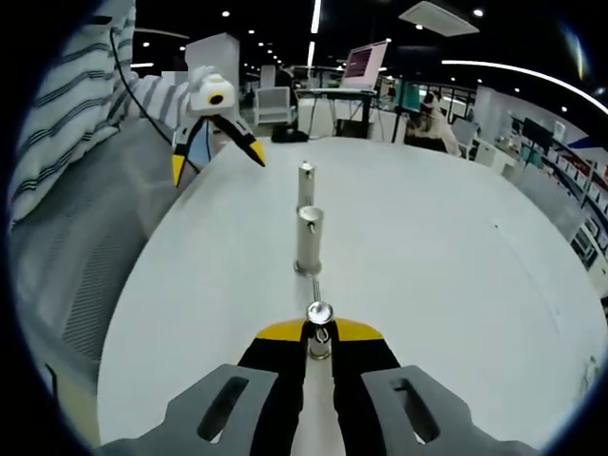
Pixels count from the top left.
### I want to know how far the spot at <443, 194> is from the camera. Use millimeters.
352 mm

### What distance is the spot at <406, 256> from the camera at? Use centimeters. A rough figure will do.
21 cm

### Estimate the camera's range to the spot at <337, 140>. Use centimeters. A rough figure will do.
59 cm

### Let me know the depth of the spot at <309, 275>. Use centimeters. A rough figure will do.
19 cm

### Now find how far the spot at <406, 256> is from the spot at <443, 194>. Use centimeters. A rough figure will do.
24 cm

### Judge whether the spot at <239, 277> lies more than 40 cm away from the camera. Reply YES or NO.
NO

